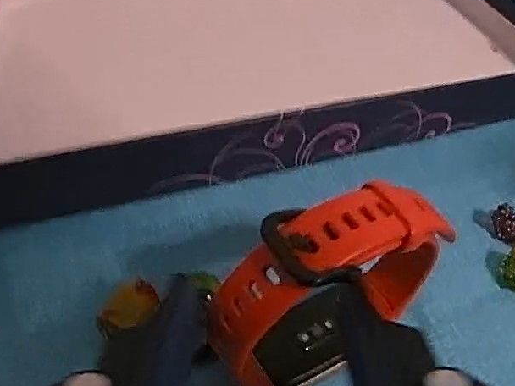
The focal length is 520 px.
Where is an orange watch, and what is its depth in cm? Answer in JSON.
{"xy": [275, 312], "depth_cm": 10.6}
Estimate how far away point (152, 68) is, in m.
0.24
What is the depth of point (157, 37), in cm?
26.5
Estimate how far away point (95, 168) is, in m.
0.17
